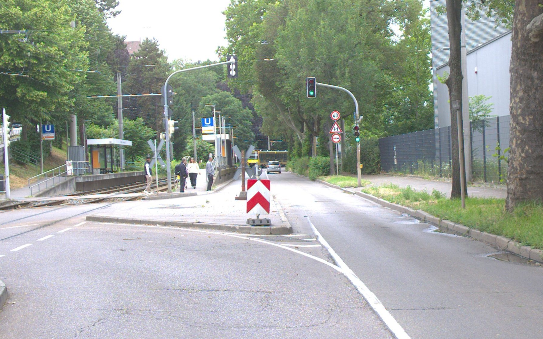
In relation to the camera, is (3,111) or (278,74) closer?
(3,111)

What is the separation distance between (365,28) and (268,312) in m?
59.9

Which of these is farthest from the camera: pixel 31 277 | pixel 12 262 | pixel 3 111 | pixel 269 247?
pixel 3 111

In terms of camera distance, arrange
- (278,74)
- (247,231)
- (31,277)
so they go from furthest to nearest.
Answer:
(278,74)
(247,231)
(31,277)

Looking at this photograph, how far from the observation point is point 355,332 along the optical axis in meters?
9.20

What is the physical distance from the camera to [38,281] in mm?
12789

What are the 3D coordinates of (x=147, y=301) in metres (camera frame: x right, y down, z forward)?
(-1.33, 1.41, 11.04)

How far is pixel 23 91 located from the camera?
5938 centimetres

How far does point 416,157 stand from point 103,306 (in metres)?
52.4

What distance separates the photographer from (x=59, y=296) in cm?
1136

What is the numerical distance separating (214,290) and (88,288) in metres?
1.47

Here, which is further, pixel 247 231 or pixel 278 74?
pixel 278 74

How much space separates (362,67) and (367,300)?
57.0m

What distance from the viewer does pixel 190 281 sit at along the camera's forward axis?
12.9m

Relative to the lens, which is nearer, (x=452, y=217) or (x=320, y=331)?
(x=320, y=331)

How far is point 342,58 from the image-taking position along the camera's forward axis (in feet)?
218

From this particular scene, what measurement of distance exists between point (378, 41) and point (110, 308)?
6384cm

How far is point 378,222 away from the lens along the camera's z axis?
25.6 meters

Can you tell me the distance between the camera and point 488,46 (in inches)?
2544

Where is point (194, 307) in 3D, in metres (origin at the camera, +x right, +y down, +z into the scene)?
(-0.79, 1.41, 10.59)

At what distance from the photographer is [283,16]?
249 feet

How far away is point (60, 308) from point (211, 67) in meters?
35.7

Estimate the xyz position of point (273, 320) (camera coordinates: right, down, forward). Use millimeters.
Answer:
(19, 1420, 9744)
